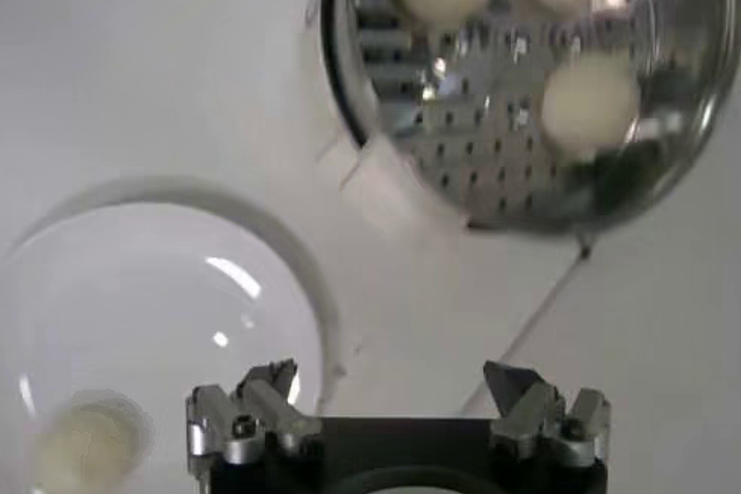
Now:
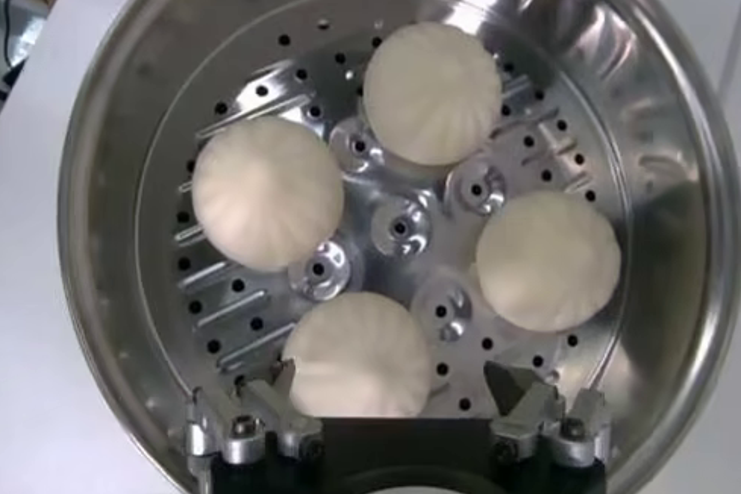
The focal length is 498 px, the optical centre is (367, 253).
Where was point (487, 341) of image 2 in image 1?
[530, 142]
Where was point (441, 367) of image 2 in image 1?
[497, 145]
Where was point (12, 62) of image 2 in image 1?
out of view
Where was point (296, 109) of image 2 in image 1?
out of view
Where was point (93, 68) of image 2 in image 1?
out of view
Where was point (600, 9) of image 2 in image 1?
out of view
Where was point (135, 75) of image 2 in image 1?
out of view
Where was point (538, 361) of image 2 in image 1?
[552, 171]
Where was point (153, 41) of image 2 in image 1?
out of view
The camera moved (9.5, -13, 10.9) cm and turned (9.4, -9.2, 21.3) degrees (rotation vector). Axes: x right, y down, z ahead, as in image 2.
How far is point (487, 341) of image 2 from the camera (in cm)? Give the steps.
In image 1: (530, 142)
Lens distortion: small
Without the rotation = (530, 142) rotated by (-9.4, 9.2, -21.3) degrees = (576, 152)
Shift in y = 152 − 341 = -189 px
Pixels from centre = 152 − 253 = -101 px
Depth = (focal length × move down − pixels from centre × move ahead) / shift = (498 × (-13) − (-101) × 10.9) / (-189) = (-6474 − (-1100.9)) / (-189) = -5373.1 / (-189) = 28.4 cm
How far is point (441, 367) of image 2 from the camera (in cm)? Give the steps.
In image 1: (497, 145)
Lens distortion: small
Without the rotation = (497, 145) rotated by (-9.4, 9.2, -21.3) degrees = (545, 168)
Shift in y = 168 − 367 = -199 px
Pixels from centre = 168 − 253 = -85 px
Depth = (focal length × move down − pixels from centre × move ahead) / shift = (498 × (-13) − (-85) × 10.9) / (-199) = (-6474 − (-926.5)) / (-199) = -5547.5 / (-199) = 27.9 cm
